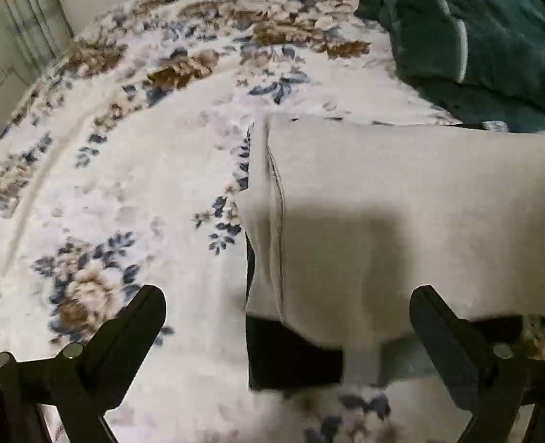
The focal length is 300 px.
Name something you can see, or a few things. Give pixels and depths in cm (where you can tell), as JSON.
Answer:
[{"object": "dark garment", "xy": [291, 361], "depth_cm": 20.0}, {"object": "dark green blanket", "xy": [526, 50]}, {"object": "floral bedspread", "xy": [114, 172], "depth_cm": 39.3}, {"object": "folded beige garment", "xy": [420, 224], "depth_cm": 17.9}]

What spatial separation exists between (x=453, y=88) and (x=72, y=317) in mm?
654

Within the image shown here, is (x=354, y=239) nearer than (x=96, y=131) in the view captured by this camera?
Yes

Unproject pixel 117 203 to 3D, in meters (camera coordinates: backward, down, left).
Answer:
(-0.368, -0.022, 0.214)

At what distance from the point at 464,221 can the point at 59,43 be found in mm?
1750

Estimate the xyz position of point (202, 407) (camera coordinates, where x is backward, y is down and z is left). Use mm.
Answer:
(-256, 192, 73)

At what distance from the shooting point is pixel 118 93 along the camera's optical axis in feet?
1.582

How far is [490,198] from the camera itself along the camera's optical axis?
17.6 cm

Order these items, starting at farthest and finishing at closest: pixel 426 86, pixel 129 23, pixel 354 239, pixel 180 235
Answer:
pixel 129 23, pixel 426 86, pixel 180 235, pixel 354 239

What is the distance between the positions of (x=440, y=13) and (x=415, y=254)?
471mm

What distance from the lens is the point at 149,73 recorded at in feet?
1.649

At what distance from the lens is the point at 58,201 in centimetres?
37.6

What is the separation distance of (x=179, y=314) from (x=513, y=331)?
1.064 ft

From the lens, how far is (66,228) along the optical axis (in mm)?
353

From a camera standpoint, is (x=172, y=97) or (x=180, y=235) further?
(x=172, y=97)

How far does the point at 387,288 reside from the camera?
170 mm

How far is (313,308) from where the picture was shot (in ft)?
0.537

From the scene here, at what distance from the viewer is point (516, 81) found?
329mm
